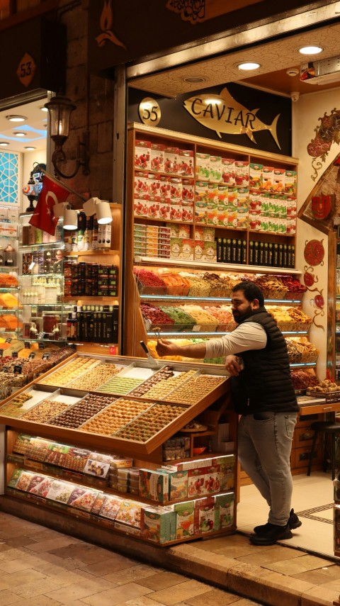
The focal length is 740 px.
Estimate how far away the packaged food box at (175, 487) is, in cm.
516.8
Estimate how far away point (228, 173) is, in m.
8.523
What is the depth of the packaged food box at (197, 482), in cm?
528.9
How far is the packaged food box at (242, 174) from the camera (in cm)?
868.8
